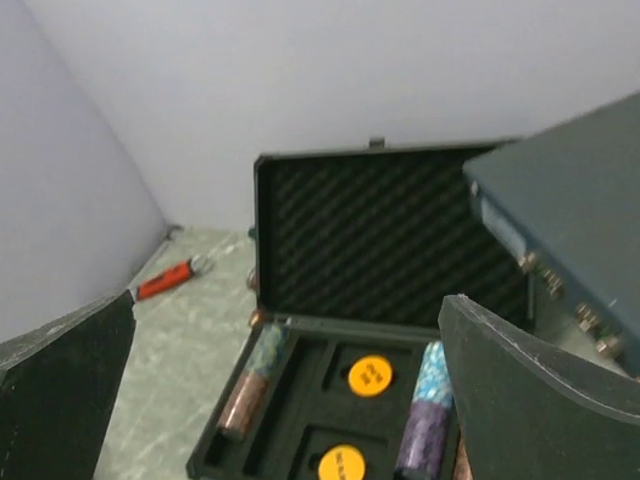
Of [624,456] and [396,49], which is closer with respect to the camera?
[624,456]

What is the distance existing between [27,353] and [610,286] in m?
0.256

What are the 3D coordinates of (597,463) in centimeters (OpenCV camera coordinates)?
(3.6, 2.9, 7.0)

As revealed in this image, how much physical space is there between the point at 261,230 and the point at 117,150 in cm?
40.1

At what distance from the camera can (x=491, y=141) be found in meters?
0.554

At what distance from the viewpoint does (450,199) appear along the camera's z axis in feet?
1.937

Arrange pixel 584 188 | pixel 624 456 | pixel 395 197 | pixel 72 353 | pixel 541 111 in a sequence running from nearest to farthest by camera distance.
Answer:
1. pixel 624 456
2. pixel 72 353
3. pixel 584 188
4. pixel 541 111
5. pixel 395 197

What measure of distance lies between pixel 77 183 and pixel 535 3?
72.3cm

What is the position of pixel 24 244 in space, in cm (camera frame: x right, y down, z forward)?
(-45.6, 0.7, 79.9)

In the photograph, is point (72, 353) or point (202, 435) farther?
point (202, 435)

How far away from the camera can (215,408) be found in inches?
24.15

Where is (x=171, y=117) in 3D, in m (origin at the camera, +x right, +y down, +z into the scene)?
(-0.230, -0.189, 0.809)

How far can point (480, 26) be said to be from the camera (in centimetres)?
49.8

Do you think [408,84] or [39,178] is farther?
[39,178]

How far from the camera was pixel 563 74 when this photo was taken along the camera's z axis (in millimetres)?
496

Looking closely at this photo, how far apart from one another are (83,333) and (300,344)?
545 millimetres

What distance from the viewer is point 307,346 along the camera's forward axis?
0.653 metres

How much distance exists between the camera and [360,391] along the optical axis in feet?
1.916

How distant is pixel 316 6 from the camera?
56.1cm

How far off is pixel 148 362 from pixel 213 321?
0.369 feet

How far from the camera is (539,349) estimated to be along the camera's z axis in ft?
0.336

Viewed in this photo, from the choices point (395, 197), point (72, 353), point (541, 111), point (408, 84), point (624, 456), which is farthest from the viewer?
point (395, 197)

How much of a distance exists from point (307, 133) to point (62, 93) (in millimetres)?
423
